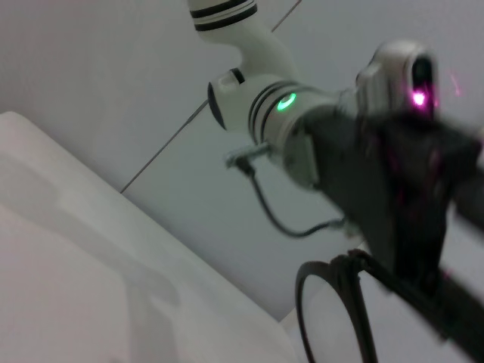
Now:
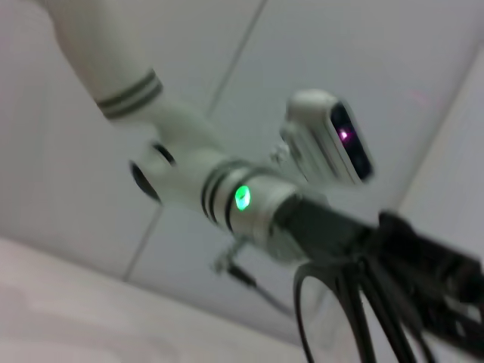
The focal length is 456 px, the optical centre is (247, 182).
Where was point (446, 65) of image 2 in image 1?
out of view
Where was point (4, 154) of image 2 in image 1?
[41, 24]
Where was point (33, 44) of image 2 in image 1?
out of view
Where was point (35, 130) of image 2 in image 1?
[76, 10]
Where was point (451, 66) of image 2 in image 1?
out of view
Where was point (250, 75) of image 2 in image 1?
[298, 24]
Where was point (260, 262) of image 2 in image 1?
[248, 206]
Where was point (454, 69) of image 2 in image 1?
out of view
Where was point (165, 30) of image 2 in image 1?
out of view
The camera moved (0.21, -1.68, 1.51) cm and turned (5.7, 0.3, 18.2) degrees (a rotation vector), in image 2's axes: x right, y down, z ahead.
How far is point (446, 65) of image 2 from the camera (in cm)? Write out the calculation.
Same point in image 1: out of view, so can't triangulate
Estimated depth ≈ 81.3 cm
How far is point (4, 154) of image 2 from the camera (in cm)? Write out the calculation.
Same point in image 1: (41, 24)
Lens distortion: small
Without the rotation = (41, 24) rotated by (-5.7, -0.3, -18.2) degrees = (11, 143)
Shift in y = 143 - 154 = -11 px
Pixels from centre = 143 - 182 = -39 px
Depth = (focal length × move down - pixels from centre × move ahead) / shift = (456 × (-1.68) - (-39) × 1.51) / (-11) = (-766.08 - (-58.89)) / (-11) = -707.19 / (-11) = 64.3 cm
